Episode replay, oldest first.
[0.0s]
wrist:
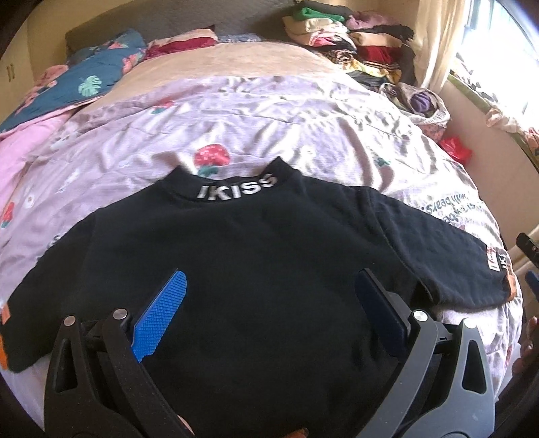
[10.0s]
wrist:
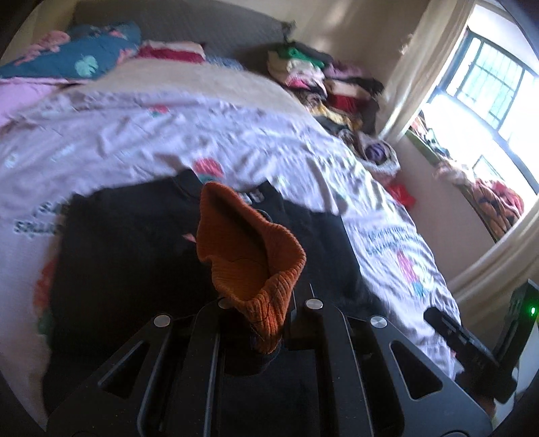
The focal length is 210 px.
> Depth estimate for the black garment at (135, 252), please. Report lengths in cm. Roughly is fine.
17
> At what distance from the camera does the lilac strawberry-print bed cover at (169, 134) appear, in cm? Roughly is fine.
36
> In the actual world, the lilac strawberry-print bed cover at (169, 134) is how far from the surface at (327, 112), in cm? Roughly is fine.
146
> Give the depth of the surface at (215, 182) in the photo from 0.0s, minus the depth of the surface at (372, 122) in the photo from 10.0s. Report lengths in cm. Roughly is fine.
-132
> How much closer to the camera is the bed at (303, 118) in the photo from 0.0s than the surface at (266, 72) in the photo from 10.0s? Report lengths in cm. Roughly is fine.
116
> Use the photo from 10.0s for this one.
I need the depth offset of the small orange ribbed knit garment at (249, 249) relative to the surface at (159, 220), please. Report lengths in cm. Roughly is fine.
-12
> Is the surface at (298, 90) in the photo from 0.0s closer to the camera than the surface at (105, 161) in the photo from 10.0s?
No.
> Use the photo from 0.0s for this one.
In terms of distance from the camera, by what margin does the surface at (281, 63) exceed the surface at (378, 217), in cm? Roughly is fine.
48
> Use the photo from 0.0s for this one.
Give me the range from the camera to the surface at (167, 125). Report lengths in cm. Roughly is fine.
34
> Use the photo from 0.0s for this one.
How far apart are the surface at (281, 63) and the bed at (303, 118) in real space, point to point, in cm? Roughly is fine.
56
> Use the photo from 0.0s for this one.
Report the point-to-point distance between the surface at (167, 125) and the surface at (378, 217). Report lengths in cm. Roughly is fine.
39
